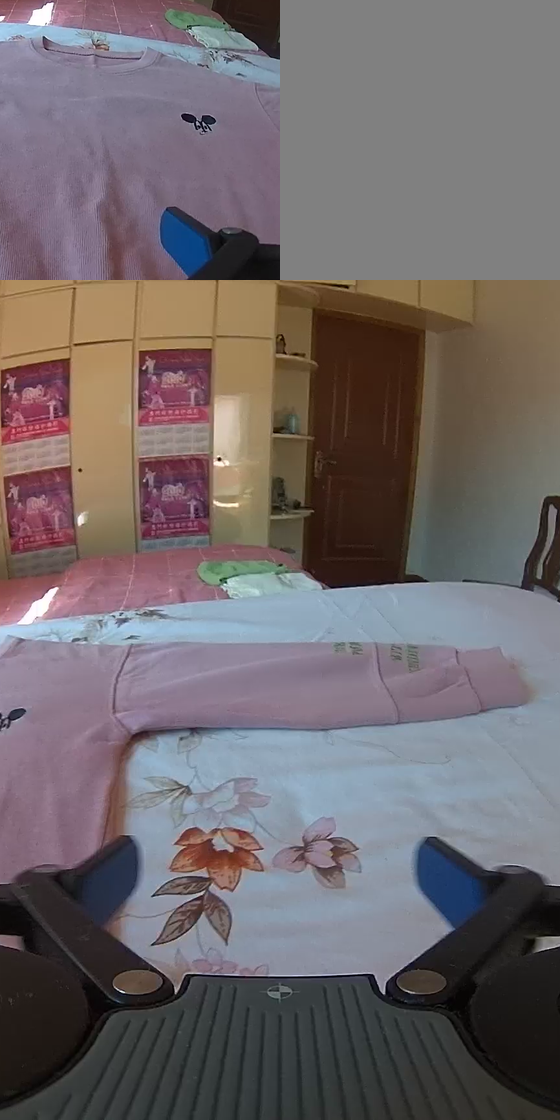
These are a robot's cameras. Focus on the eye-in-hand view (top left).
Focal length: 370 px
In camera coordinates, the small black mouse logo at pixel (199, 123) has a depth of 0.441 m.
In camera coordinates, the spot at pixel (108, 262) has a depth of 0.255 m.
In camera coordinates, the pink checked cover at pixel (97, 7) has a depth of 1.640 m.
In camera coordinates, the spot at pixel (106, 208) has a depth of 0.298 m.
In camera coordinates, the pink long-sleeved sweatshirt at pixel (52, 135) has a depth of 0.365 m.
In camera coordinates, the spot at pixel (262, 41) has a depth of 3.384 m.
